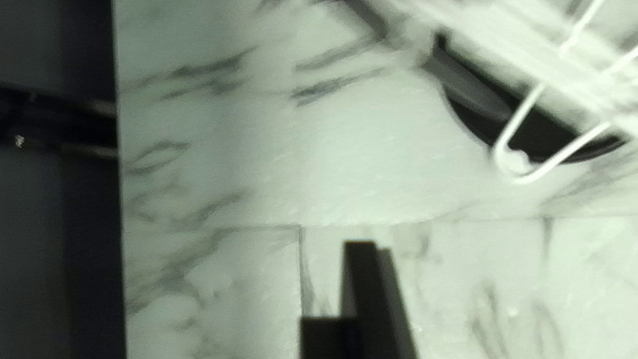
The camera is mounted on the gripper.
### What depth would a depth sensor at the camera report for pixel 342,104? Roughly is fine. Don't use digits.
sixty-five centimetres

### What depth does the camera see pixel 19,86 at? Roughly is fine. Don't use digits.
seventy-eight centimetres

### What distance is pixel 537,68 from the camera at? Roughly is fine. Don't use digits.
sixty centimetres

